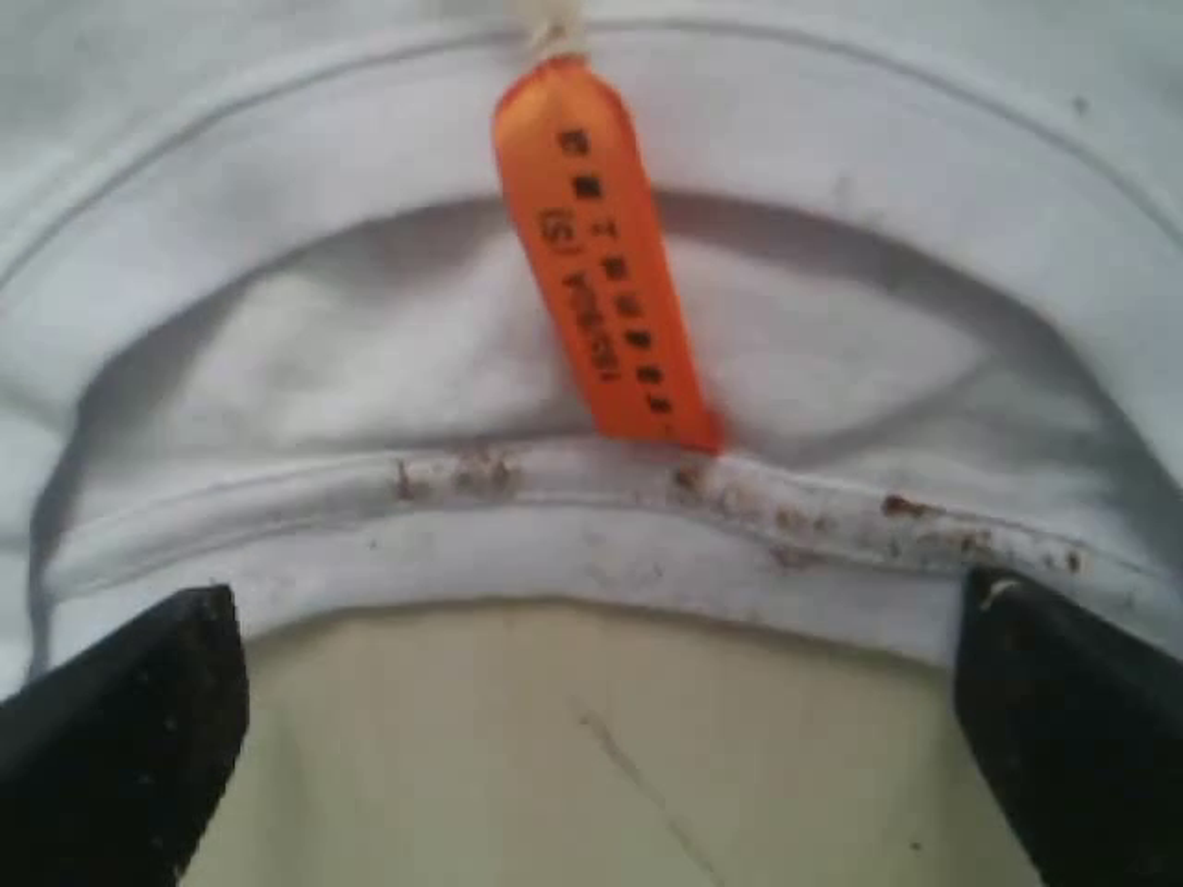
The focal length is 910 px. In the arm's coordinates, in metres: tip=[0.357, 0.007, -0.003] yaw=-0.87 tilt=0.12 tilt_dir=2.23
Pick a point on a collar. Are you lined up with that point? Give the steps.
Collar: pixel (555, 534)
Where the gripper would land: (610, 590)
Offset right in the image ~ -0.008 m
Offset up in the image ~ 0.008 m
Image right, in the arm's axes = (cos(yaw), sin(yaw)) = (cos(-0.87), sin(-0.87)) = (0.645, -0.764)
Image up, in the arm's axes = (-sin(yaw), cos(yaw)) = (0.764, 0.645)
Move = offset right * image right + offset up * image up = -0.008 * (0.645, -0.764) + 0.008 * (0.764, 0.645) = (0.001, 0.011) m
Goal = tip + move = (0.357, 0.007) + (0.001, 0.011) = (0.358, 0.018) m
Length of the move = sqrt(0.001**2 + 0.011**2) = 0.011 m
Lined up (within 0.02 m)? 0.011 < 0.02, so yes
